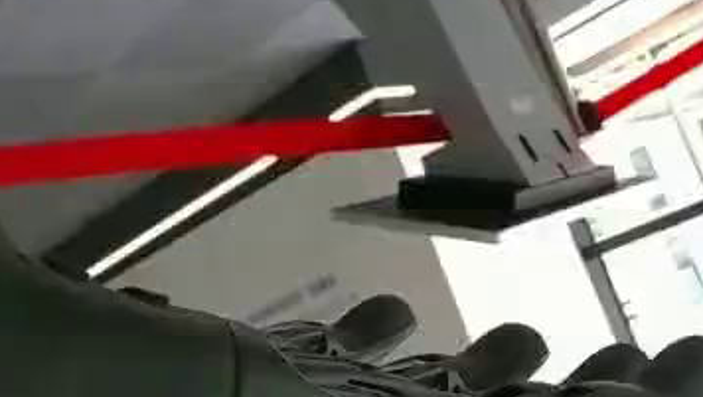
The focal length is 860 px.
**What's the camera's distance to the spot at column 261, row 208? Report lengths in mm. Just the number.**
3496

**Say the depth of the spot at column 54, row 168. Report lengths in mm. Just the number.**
931

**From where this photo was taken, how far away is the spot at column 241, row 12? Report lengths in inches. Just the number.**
101.5

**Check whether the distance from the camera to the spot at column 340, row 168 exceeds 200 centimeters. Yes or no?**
Yes.

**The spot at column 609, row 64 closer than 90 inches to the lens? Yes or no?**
No.

